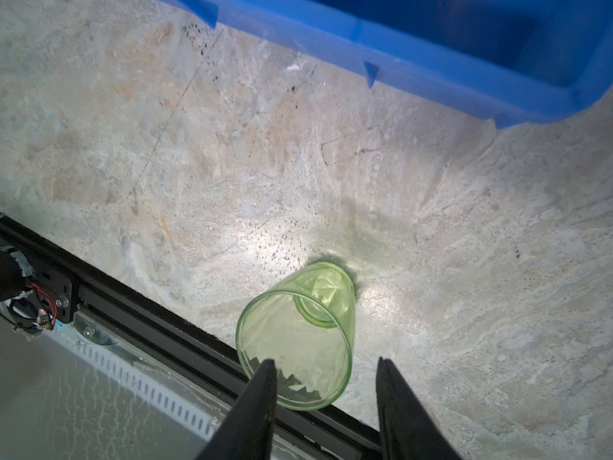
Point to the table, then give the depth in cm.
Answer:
(465, 239), 20.9 cm

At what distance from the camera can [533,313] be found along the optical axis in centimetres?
20.3

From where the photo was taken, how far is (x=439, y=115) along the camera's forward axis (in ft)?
0.650

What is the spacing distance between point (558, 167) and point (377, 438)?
0.225m

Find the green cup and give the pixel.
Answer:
(296, 334)

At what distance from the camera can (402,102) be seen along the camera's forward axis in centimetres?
20.5

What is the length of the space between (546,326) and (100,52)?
495 mm

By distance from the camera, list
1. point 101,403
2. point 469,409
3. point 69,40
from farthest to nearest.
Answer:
1. point 101,403
2. point 69,40
3. point 469,409

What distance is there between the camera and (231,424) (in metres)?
0.068

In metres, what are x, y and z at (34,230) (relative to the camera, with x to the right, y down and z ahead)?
(-0.370, 0.000, 0.383)

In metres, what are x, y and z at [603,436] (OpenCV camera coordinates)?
(0.251, 0.164, 0.202)

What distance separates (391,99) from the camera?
0.680 feet

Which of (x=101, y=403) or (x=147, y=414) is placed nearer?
(x=147, y=414)

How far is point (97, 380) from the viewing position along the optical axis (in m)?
0.397

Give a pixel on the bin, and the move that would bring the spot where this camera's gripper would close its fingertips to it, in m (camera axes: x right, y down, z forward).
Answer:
(444, 72), offset (0.056, -0.116, 0.017)

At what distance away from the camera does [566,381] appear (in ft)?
0.668

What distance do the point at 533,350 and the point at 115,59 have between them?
481 millimetres

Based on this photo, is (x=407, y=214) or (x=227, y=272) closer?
(x=407, y=214)

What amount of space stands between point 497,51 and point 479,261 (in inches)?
5.86

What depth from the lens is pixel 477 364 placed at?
0.737ft
